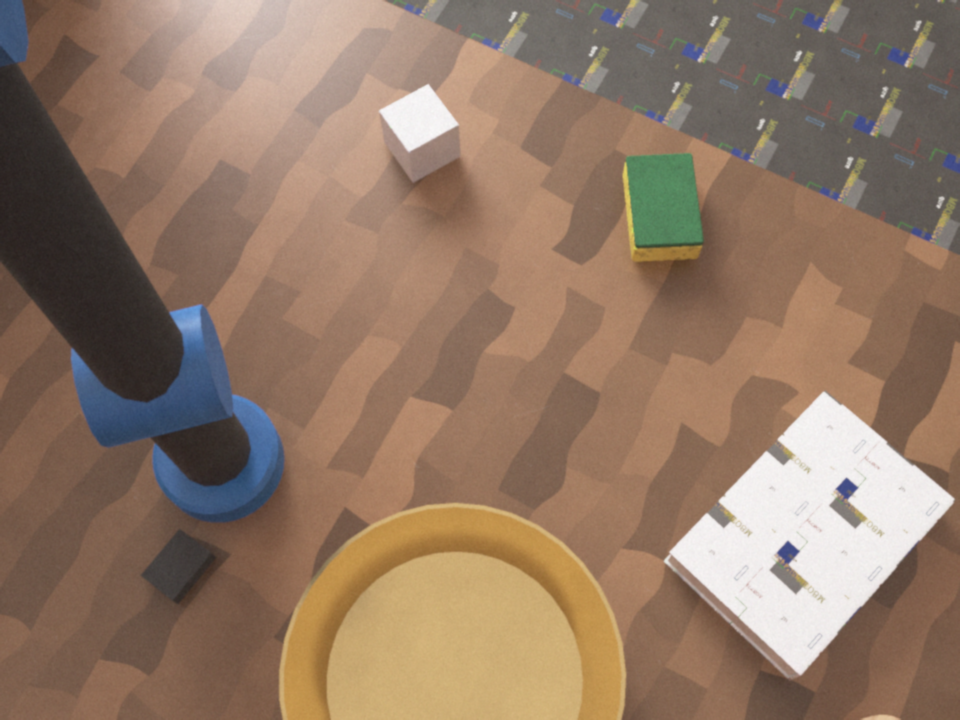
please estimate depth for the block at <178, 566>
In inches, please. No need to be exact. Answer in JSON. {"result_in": 33}
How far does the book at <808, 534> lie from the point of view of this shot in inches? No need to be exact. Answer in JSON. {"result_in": 32}
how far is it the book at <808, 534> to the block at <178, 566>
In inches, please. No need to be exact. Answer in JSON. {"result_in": 18}
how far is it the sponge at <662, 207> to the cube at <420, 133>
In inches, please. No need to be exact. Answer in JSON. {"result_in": 8}
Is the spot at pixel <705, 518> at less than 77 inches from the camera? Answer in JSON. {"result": true}
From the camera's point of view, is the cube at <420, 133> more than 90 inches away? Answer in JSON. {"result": false}
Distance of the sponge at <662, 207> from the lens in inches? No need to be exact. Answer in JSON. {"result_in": 37}
